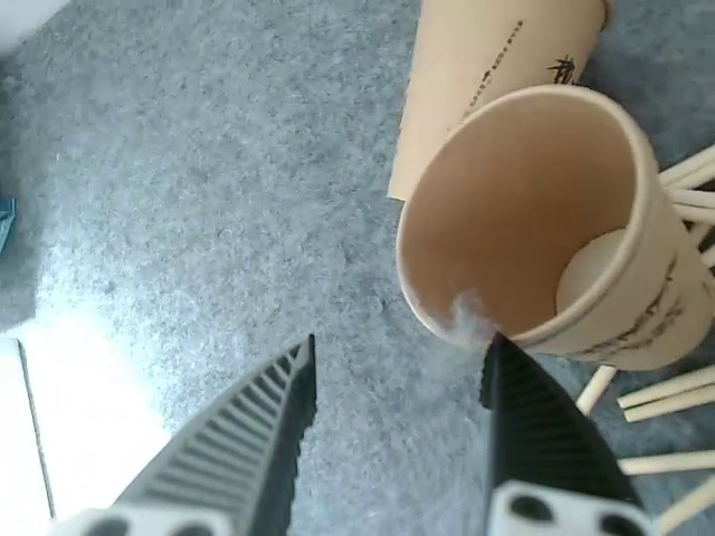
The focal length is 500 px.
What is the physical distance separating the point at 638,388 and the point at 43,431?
345mm

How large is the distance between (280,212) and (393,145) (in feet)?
0.234

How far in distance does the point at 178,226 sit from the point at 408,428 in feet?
0.592

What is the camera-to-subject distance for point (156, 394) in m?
0.295

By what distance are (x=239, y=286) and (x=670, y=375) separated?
0.208 metres

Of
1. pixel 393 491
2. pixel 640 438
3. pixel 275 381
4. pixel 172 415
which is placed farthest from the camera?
pixel 172 415

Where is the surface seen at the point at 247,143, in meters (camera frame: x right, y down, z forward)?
(-0.063, -0.073, 0.292)

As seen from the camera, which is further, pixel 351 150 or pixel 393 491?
pixel 351 150

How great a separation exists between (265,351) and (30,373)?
188 mm

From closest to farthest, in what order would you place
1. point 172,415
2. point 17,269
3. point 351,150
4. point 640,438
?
point 640,438
point 351,150
point 172,415
point 17,269

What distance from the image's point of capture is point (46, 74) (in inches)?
14.84

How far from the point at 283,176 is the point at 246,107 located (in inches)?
2.06

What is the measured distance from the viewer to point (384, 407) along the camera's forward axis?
0.785 ft

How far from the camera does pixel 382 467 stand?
236mm

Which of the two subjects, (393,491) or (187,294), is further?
(187,294)

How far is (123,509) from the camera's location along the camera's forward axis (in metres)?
0.075

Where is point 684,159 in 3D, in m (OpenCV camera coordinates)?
(0.131, -0.044, 0.202)

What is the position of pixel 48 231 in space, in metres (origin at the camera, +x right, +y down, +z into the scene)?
(-0.214, -0.026, 0.353)

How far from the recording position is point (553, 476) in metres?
0.082

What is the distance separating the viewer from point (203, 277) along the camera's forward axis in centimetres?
29.3

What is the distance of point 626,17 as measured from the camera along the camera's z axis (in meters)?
0.217

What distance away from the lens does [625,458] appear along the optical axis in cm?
19.7

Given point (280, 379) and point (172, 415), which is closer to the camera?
point (280, 379)
